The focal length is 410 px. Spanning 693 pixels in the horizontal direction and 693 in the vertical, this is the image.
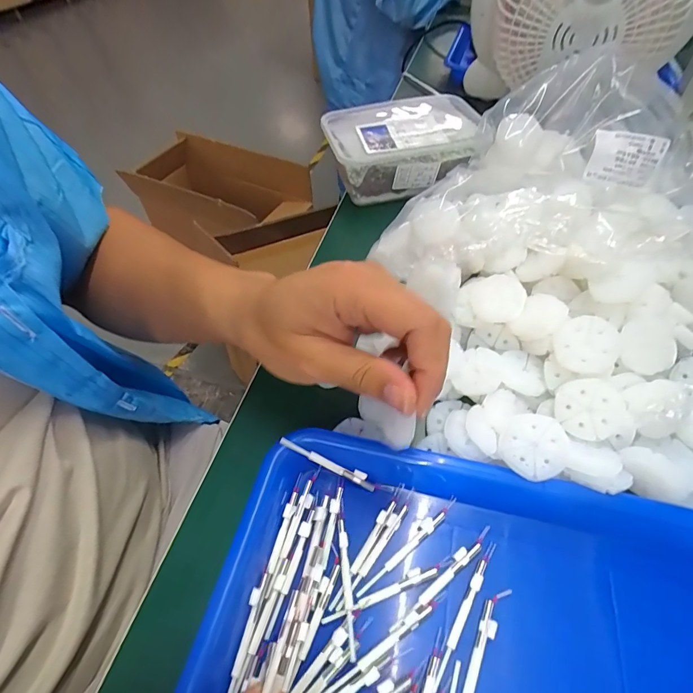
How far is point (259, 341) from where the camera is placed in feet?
0.80

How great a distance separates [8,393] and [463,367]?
29.6 cm

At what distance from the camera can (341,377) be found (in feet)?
0.72

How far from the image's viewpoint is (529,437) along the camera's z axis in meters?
0.24

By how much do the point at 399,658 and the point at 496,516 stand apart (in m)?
0.10

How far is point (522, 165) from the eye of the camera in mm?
346

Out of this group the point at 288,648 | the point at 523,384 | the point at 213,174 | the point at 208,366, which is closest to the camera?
the point at 288,648

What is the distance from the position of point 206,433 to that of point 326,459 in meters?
0.25

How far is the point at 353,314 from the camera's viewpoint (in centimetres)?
21.2

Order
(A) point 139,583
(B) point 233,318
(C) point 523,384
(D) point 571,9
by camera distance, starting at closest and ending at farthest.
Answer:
1. (B) point 233,318
2. (C) point 523,384
3. (A) point 139,583
4. (D) point 571,9

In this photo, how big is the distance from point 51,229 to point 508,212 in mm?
328

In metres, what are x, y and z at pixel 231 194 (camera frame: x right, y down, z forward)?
(-0.383, -0.503, 1.352)

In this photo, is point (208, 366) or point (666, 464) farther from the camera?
point (208, 366)

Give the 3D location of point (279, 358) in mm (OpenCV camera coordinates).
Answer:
(-39, 7, 239)

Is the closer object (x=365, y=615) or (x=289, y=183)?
(x=365, y=615)

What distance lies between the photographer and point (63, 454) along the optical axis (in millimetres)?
278

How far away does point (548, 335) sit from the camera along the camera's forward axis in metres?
0.29

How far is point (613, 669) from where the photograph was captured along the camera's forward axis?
0.21 meters

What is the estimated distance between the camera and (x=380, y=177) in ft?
1.49

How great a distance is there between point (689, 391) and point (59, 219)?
17.15 inches

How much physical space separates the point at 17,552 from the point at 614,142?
1.657ft

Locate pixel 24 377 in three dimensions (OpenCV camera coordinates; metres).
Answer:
(-0.197, 0.019, 0.249)

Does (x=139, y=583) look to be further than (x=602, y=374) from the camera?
Yes
